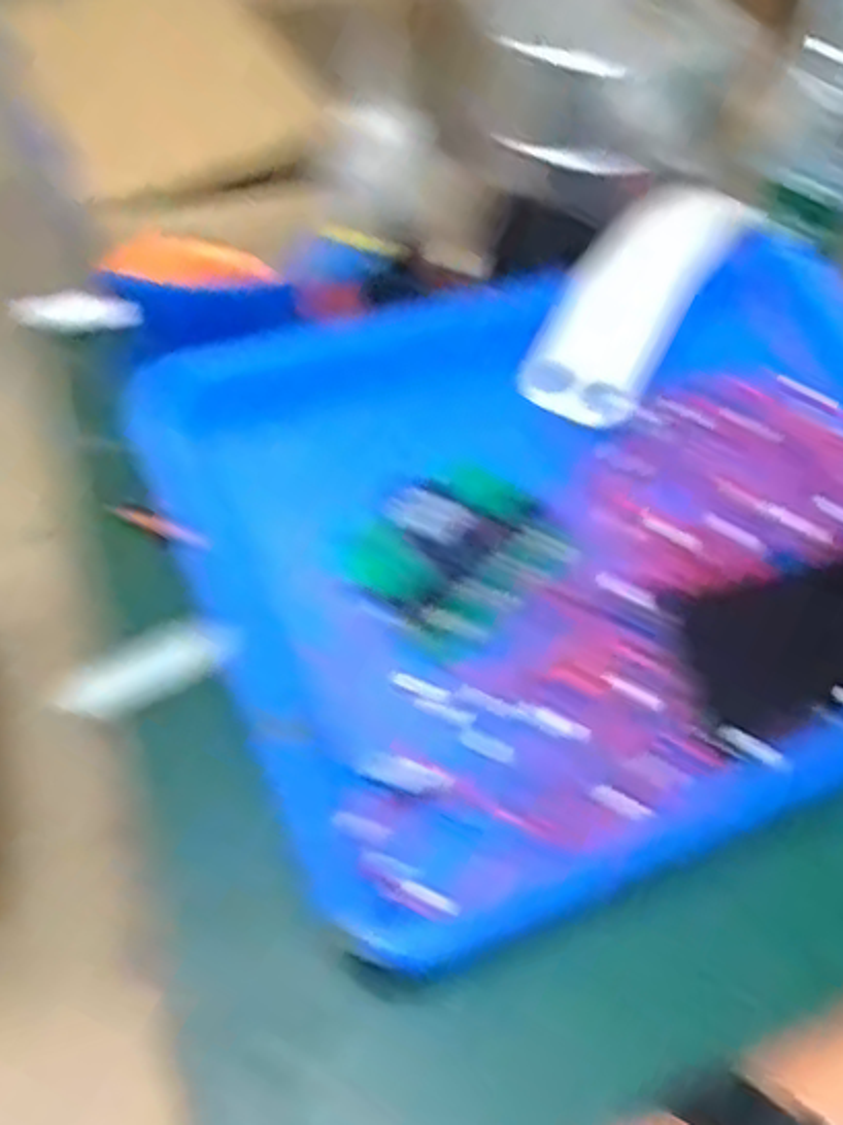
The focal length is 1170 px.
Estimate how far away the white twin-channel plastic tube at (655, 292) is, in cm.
54.5
